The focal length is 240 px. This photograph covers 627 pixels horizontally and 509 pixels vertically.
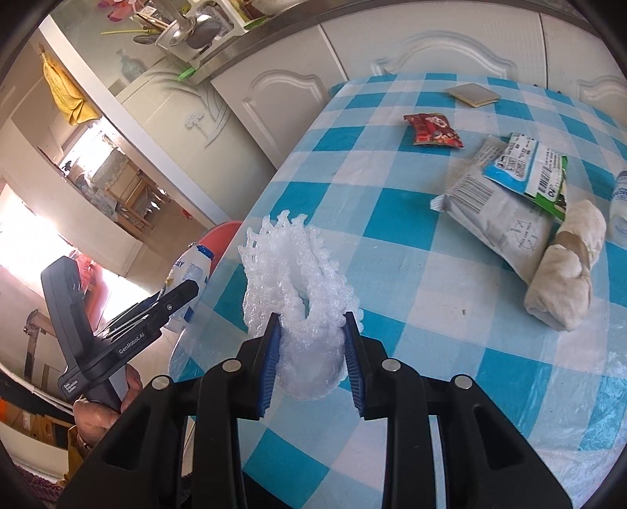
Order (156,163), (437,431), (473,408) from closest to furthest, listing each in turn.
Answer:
(473,408) → (437,431) → (156,163)

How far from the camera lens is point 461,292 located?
0.14 m

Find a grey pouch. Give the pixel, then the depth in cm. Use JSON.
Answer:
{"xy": [498, 219], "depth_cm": 12.4}

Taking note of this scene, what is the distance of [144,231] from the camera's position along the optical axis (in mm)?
2201

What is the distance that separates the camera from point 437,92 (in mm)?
259

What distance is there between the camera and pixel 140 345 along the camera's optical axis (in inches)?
5.50

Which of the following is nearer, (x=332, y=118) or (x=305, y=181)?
(x=305, y=181)

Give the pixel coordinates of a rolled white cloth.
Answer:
(564,282)

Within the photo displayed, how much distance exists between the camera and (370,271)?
17.4cm

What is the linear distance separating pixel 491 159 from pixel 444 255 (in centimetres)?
10.5

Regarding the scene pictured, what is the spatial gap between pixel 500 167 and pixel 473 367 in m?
0.15

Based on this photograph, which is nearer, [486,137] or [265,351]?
[265,351]

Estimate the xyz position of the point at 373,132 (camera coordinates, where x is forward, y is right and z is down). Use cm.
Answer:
(25.9, 7.0, -15.4)

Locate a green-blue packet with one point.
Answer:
(529,168)

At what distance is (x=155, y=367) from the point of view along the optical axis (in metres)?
1.09

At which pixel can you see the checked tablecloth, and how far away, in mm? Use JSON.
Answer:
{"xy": [451, 313], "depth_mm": 134}

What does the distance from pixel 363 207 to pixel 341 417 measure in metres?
0.17

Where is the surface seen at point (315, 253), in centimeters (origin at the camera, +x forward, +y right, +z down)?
(14.3, 0.0, -0.4)

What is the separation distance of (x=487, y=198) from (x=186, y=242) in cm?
181.8

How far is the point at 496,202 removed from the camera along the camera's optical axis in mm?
130

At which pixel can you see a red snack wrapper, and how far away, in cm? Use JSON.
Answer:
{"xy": [433, 131], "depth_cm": 19.8}

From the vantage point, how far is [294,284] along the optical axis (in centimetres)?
13.3

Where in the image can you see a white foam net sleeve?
[302,298]
